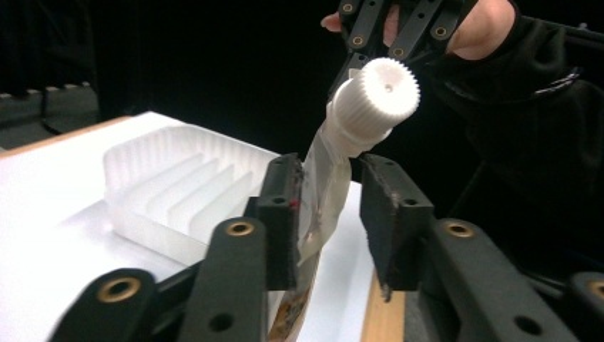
quick q: the ribbed white screw cap at column 378, row 100 under 4.2 cm from the cam? Return a boolean.
Answer: False
At what distance from the camera does the surface at column 241, row 234 appear?
Answer: Approximately 6.9 cm
Which is closer: the surface at column 117, row 130, the surface at column 154, row 13?
Answer: The surface at column 117, row 130
The surface at column 108, row 240 — depth?
Answer: Approximately 33.1 cm
How far are the surface at column 269, row 49 and the ribbed white screw cap at column 378, row 100 from each other?
Answer: Approximately 90.6 cm
If you measured from the camera, would the surface at column 265, row 47 or the surface at column 406, row 34 be closer?
Answer: The surface at column 406, row 34
Give the depth of the surface at column 269, row 49 relative to the camera.
Answer: Approximately 91.3 cm
